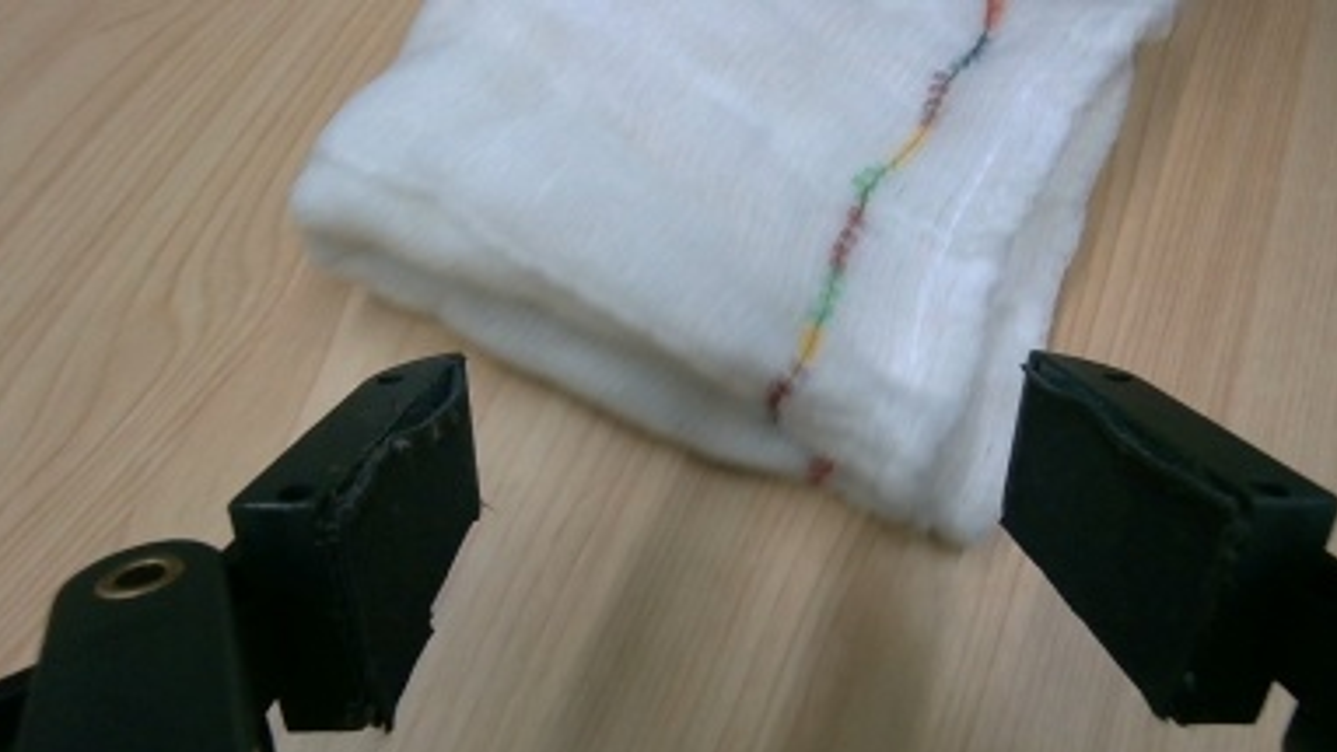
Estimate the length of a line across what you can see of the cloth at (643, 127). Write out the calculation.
Actual size: about 12.7 cm
Edges: (408, 46), (1063, 272)
Size in pixels = sqrt((1063 - 408)^2 + (272 - 46)^2) = 693 px
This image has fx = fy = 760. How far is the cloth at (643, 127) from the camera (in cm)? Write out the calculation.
Depth = focal length * actual size / size in pixels = 760 * 12.7 / 693 = 13.9 cm
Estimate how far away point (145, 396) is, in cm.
14.8
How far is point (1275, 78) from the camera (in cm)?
16.9
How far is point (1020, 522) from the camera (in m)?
0.091
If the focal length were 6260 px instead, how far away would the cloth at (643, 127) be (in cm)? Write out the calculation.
Depth = focal length * actual size / size in pixels = 6260 * 12.7 / 693 = 114.7 cm
